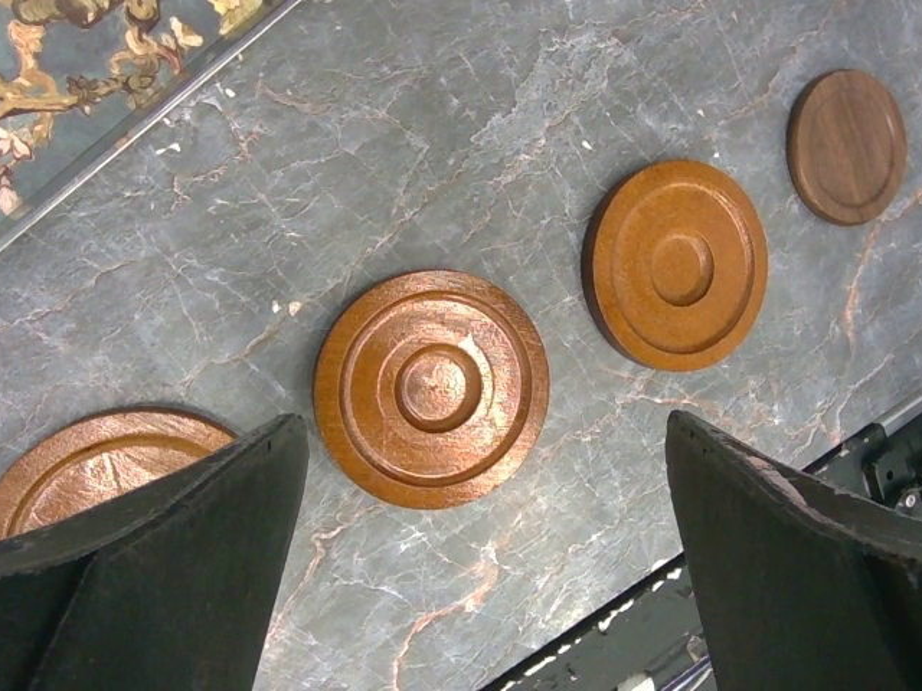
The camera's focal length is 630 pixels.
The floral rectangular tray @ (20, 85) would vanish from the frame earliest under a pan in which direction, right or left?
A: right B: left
A
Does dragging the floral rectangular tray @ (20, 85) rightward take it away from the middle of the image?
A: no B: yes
A
